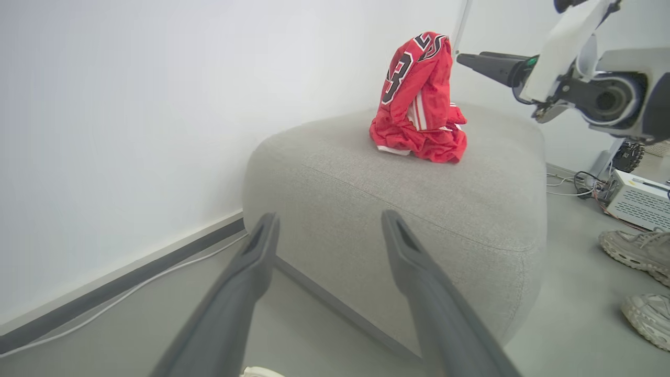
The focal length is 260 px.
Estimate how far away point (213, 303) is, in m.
0.07
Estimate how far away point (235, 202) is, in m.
0.74
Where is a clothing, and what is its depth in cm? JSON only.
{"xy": [417, 122], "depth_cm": 41.7}
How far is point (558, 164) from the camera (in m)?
1.37
